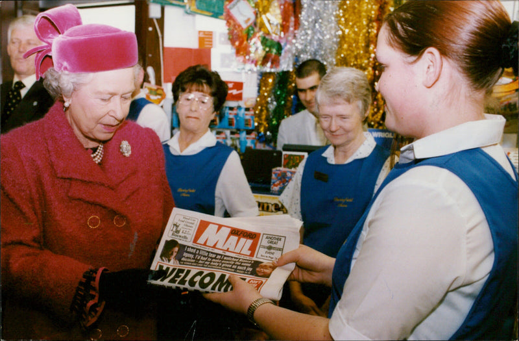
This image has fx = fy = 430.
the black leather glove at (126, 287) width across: 8.7 centimetres
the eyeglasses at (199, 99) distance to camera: 145.0 centimetres
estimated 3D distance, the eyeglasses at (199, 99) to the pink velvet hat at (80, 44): 52.8 centimetres
